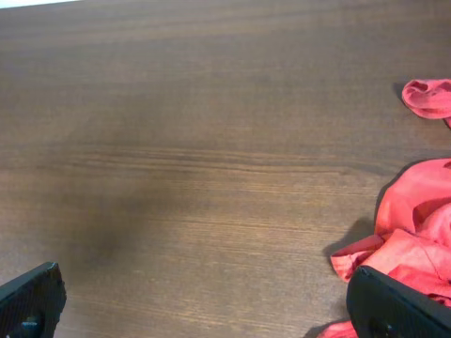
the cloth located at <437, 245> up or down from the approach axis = down
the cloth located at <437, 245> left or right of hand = right
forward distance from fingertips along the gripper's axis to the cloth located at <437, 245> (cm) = 15
